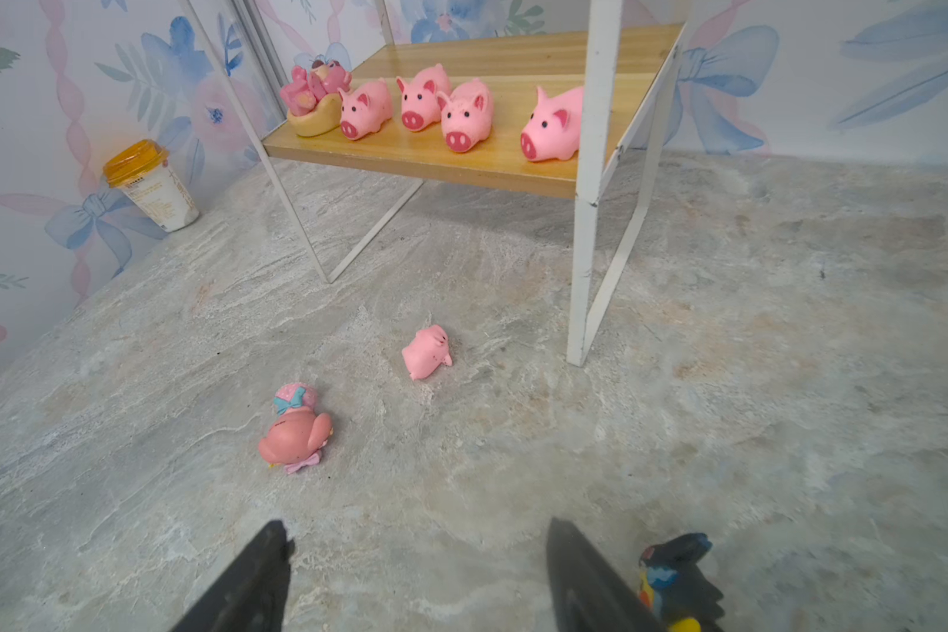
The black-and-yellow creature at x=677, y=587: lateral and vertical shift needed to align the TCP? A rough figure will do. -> Right 12 cm, then down 10 cm
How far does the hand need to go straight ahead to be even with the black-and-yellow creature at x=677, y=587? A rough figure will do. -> 5 cm
